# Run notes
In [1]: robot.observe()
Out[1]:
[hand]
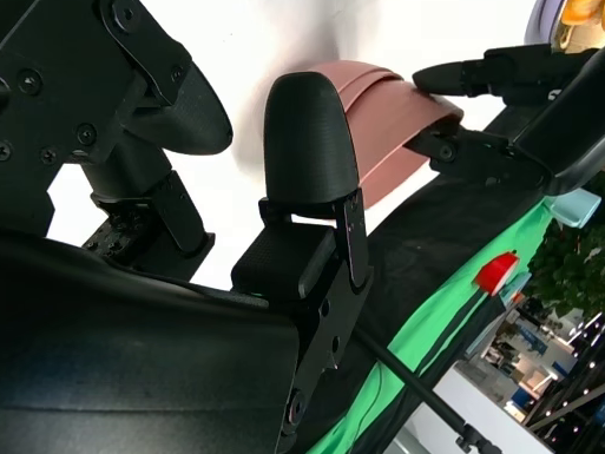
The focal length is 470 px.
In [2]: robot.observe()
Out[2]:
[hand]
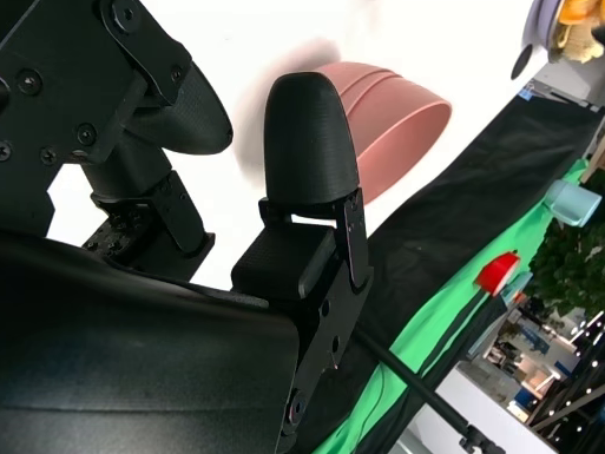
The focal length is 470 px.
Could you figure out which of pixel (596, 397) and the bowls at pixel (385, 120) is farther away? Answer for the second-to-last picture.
Pixel (596, 397)
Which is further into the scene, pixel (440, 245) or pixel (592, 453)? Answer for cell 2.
Pixel (592, 453)
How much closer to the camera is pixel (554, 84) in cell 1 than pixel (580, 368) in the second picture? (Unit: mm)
5421 millimeters
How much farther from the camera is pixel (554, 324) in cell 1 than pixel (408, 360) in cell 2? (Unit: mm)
4304 millimeters
